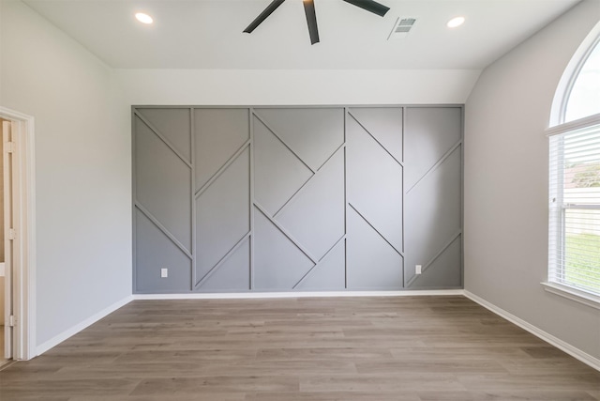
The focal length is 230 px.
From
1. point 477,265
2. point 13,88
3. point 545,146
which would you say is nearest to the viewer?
point 13,88

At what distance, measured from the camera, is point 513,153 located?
102 inches

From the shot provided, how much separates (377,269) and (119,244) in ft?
11.5

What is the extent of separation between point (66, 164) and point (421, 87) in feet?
13.9

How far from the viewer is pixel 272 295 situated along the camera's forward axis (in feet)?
10.8

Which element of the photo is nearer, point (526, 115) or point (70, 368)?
point (70, 368)

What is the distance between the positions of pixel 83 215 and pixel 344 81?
344cm

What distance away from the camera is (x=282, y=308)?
295 centimetres

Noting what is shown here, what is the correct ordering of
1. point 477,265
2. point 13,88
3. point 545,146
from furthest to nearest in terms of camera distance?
1. point 477,265
2. point 545,146
3. point 13,88

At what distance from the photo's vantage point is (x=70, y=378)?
1.82 meters

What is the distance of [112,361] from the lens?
6.61 ft

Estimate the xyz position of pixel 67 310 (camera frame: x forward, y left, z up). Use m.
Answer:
(2.33, 2.33, -1.10)

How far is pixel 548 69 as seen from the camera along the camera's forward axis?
221 centimetres

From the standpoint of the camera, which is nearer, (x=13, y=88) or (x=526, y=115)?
(x=13, y=88)

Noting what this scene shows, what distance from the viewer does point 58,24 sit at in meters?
2.20

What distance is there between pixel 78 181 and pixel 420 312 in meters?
4.12

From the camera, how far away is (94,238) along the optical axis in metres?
2.65

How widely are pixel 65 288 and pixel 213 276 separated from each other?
1480mm

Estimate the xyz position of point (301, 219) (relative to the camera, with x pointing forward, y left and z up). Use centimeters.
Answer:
(331, -2, -27)

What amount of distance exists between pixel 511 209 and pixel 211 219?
3.69m

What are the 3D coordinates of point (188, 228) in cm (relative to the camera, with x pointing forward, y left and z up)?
(327, 156, -39)

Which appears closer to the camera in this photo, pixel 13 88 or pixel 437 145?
pixel 13 88

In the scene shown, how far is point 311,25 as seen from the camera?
1.79 meters
